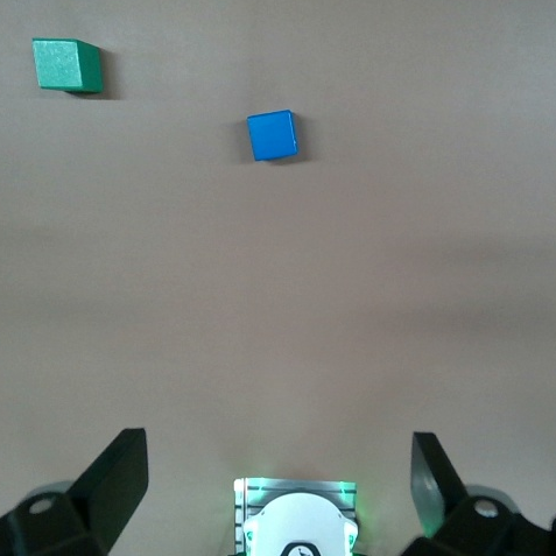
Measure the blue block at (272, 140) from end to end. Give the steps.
True size ≈ 5.1 cm
Opposite edges: (268, 112), (276, 158)
Size in pixels = sqrt((276 - 268)^2 + (158 - 112)^2) = 47 px
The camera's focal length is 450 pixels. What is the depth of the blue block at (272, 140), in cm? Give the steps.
Distance = focal length * true size / size in pixels = 450 * 5.1 / 47 = 48.8 cm
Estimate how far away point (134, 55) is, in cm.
52.5
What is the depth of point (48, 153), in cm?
56.0
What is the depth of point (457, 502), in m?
0.112
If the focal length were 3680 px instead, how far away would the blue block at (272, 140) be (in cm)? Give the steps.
Distance = focal length * true size / size in pixels = 3680 * 5.1 / 47 = 399.3 cm
